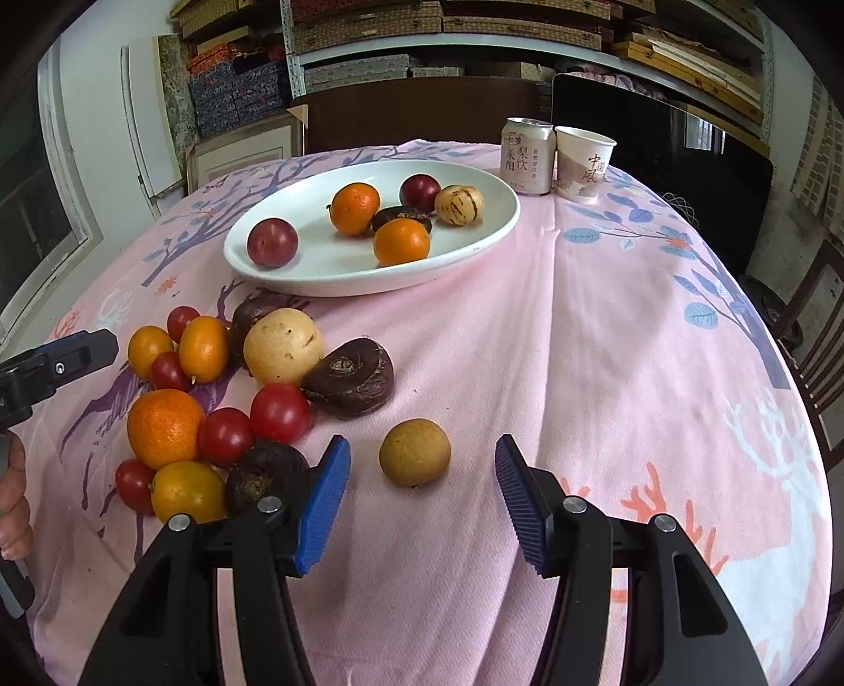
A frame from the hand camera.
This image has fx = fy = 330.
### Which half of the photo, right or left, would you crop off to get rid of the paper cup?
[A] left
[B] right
[B]

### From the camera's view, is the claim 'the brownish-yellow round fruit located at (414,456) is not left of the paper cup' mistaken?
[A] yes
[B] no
[A]

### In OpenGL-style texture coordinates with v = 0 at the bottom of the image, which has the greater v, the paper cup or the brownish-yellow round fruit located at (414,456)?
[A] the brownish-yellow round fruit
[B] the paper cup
[B]

